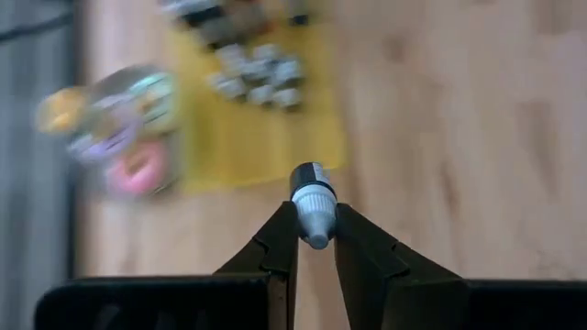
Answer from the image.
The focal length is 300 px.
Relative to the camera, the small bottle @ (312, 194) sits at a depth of 4.1 inches.
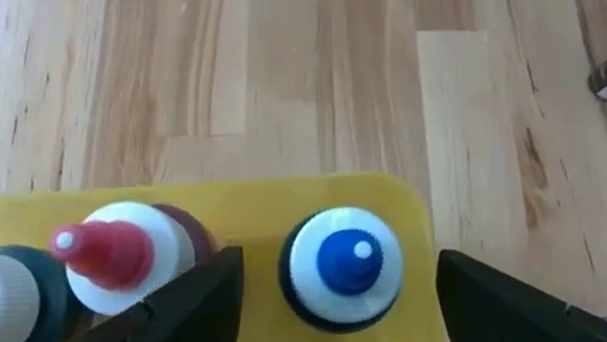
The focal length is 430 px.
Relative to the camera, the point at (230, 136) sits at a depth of 8.4 inches.
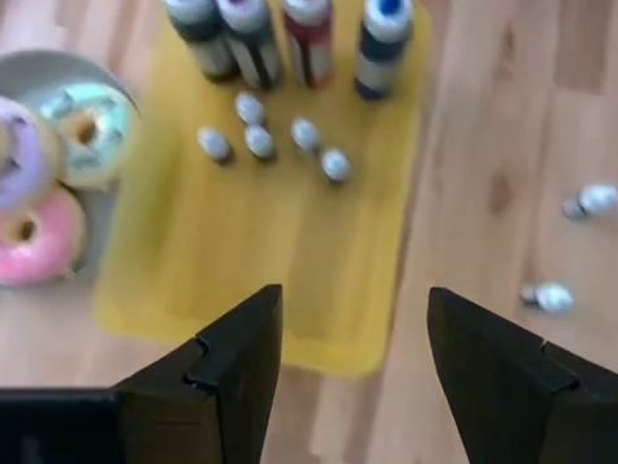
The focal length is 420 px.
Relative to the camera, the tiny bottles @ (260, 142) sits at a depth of 11.9 inches.
